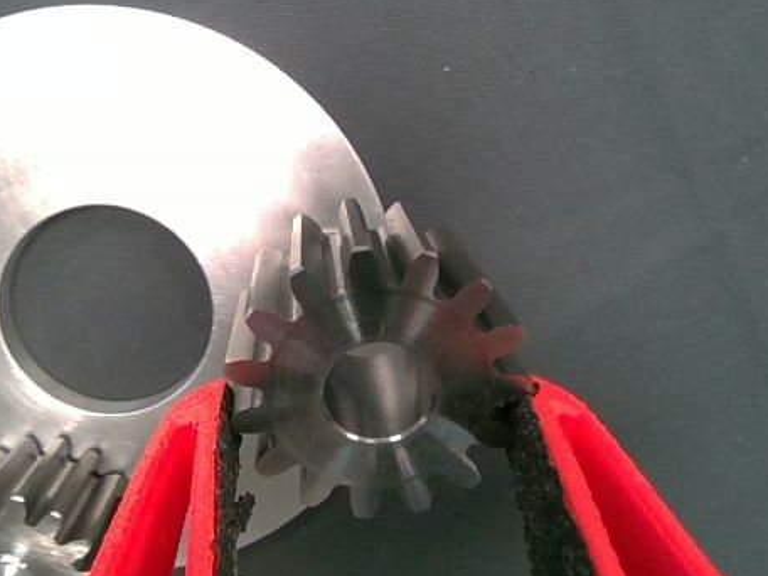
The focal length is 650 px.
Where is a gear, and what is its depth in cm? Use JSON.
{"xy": [361, 366], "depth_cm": 8.8}
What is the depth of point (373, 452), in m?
0.089
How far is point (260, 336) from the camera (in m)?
0.088
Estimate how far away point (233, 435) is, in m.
0.090
